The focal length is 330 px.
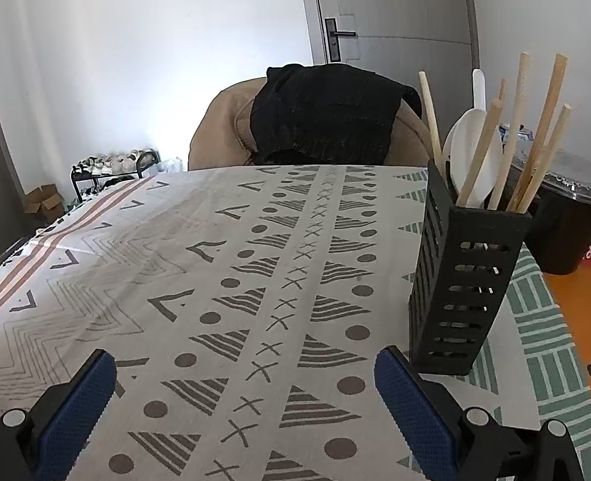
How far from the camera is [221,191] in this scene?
482mm

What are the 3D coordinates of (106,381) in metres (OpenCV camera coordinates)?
(-0.061, 0.047, 0.088)

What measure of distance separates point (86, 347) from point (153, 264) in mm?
125

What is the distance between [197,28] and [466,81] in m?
1.455

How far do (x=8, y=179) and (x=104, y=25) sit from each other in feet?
4.933

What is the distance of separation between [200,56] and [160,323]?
1.736m

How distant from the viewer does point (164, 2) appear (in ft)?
4.523

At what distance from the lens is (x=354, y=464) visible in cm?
15.0

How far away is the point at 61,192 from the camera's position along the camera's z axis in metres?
2.185

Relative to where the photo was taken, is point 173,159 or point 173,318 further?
point 173,159

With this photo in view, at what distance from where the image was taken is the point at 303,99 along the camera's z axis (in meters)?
0.589

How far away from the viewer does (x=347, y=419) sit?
0.177m

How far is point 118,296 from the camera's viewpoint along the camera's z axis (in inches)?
11.43

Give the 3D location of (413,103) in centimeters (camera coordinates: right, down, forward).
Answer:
(25.3, -28.1, 61.2)

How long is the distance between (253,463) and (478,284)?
0.520ft

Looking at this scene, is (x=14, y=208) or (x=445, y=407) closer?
(x=445, y=407)

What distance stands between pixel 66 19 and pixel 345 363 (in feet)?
8.093

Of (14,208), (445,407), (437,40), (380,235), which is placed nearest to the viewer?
(445,407)

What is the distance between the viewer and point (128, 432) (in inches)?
6.57

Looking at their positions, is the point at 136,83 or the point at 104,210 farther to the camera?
the point at 136,83

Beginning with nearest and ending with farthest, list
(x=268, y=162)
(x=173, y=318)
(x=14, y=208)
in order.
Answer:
(x=173, y=318) < (x=268, y=162) < (x=14, y=208)

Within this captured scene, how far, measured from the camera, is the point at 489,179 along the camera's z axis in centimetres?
14.3

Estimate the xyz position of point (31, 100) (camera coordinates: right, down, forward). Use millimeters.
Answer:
(-1955, -1129, 1739)
